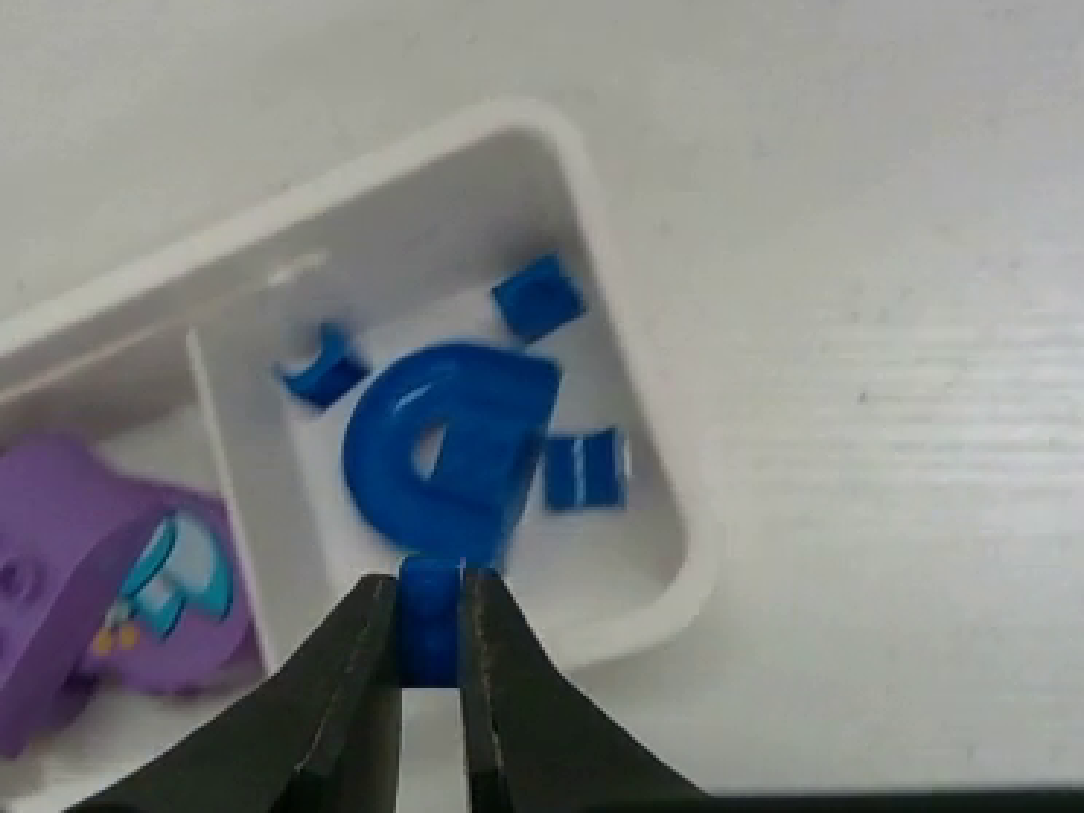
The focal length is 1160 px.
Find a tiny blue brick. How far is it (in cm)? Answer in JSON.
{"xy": [540, 301], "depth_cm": 24.6}
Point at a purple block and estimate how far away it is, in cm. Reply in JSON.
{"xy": [36, 549], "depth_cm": 22.5}
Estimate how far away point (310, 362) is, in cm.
26.7
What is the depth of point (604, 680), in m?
0.24
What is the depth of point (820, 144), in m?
0.25
